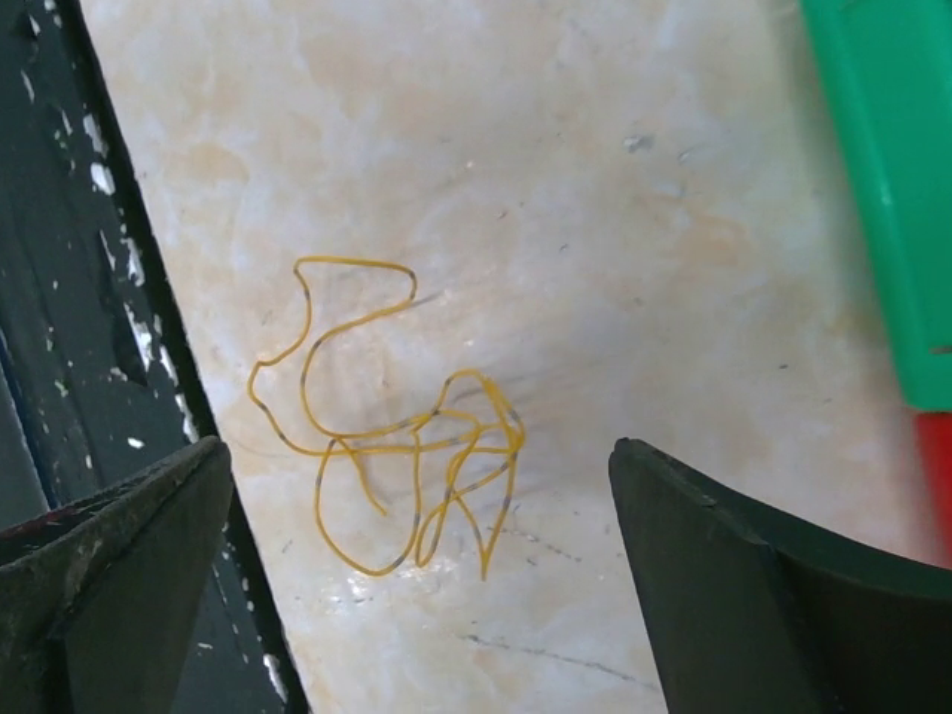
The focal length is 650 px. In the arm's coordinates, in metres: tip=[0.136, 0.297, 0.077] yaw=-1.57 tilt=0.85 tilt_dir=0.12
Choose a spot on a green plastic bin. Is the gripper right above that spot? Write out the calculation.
Green plastic bin: at (928, 95)
Spot straight below the gripper: (454, 416)
Offset right in the image ≈ 0.117 m
Offset up in the image ≈ 0.083 m
Image right, in the arm's axes = (cos(yaw), sin(yaw)) = (cos(-1.57), sin(-1.57)) = (0.001, -1.000)
Image up, in the arm's axes = (-sin(yaw), cos(yaw)) = (1.000, 0.001)
Move = offset right * image right + offset up * image up = 0.117 * (0.001, -1.000) + 0.083 * (1.000, 0.001) = (0.083, -0.117) m
Goal = tip + move = (0.136, 0.297) + (0.083, -0.117) = (0.219, 0.180) m
Distance to move = sqrt(0.083^2 + (-0.117)^2) = 0.143 m
Lined up (within 0.02 m)? 0.143 >= 0.02, so no
